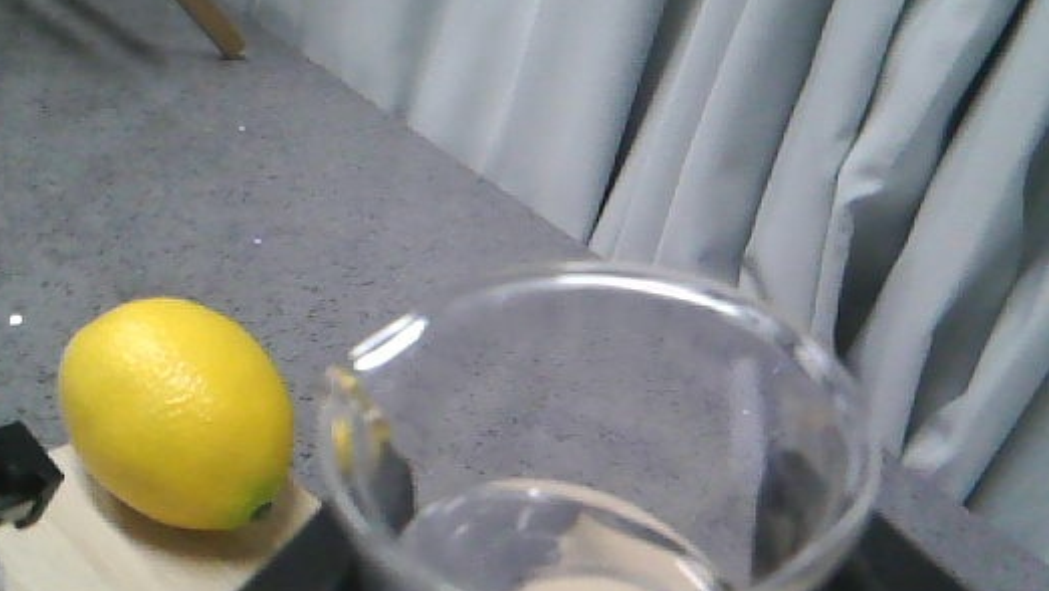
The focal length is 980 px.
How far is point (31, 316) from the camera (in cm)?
42.8
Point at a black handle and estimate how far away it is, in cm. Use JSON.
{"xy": [1, 477], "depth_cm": 22.1}
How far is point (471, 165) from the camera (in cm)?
74.3
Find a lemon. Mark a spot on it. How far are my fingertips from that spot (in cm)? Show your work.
Where the fingertips would meet: at (595, 526), depth ≈ 11.7 cm
Lemon: at (173, 401), depth ≈ 30.3 cm
Ahead = object depth - fingertip depth = 30.3 - 11.7 = 18.6 cm
Right of the fingertips ≈ -12.8 cm
Down from the fingertips ≈ 1.1 cm
Distance = √(ahead² + right² + down²) = √(18.6² + (-12.8)² + 1.1²) = 22.6 cm
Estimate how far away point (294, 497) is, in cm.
36.0
